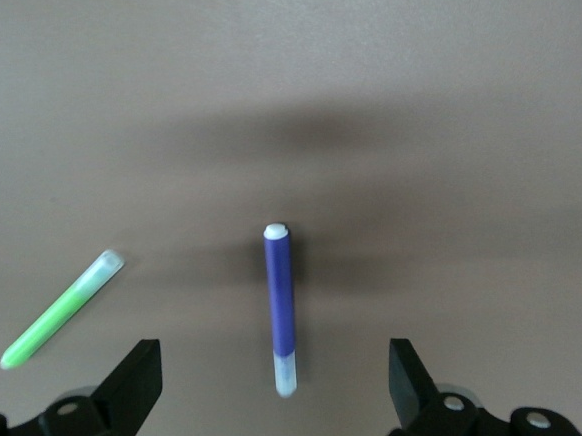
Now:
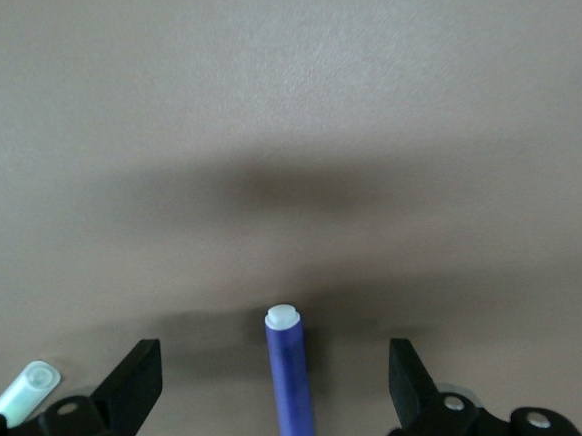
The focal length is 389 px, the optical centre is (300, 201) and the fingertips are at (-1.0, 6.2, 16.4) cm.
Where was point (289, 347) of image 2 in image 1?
[279, 252]
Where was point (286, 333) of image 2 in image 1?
[278, 242]
